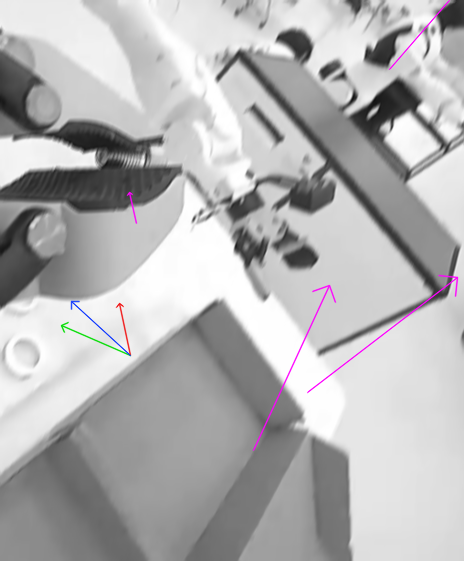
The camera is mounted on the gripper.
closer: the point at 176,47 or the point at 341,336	The point at 176,47
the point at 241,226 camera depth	60.8cm
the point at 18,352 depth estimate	50.7cm
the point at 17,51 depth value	7.1cm
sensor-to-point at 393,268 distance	105.1cm
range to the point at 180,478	59.5cm
